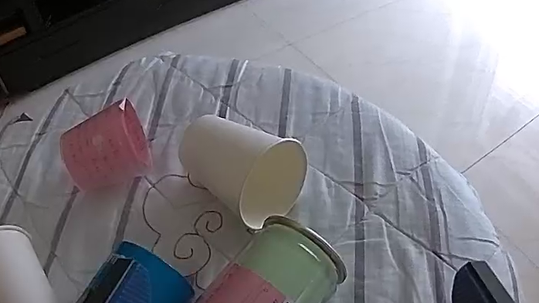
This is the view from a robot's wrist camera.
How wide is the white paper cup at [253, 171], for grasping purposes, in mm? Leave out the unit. 61
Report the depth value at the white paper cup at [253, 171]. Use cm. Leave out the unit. 32.6
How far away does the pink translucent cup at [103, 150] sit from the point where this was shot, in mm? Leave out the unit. 365
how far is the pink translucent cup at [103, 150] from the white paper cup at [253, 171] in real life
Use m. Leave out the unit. 0.134
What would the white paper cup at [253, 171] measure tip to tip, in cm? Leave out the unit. 9.9
